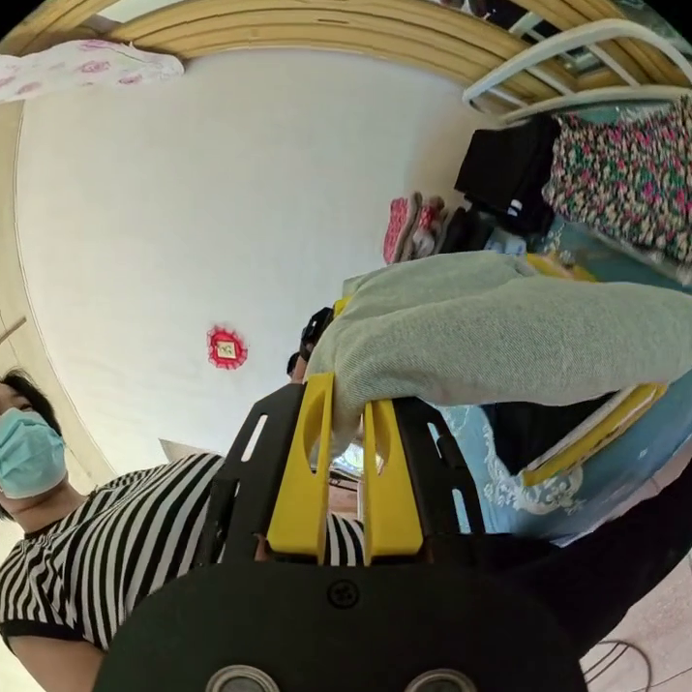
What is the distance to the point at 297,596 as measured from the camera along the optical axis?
0.037 m

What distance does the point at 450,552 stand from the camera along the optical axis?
4.9cm

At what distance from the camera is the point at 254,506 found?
0.060 m

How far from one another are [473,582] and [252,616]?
0.046m

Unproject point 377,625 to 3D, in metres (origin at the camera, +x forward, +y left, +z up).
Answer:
(0.032, -0.006, -0.050)

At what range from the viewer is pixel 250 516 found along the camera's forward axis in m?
0.057

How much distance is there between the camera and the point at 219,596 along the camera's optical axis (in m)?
0.035

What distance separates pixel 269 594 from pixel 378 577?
2.2cm

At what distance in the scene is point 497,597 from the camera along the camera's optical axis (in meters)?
0.035

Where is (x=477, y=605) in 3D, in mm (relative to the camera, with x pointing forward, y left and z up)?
(34, -28, -51)

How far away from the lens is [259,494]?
0.207 feet

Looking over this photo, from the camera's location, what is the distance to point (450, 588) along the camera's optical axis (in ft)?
0.123

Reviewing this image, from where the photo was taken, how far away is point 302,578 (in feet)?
0.132

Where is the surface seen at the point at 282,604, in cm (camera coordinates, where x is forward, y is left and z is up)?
(3.5, 1.2, -4.8)

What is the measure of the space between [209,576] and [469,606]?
0.055m
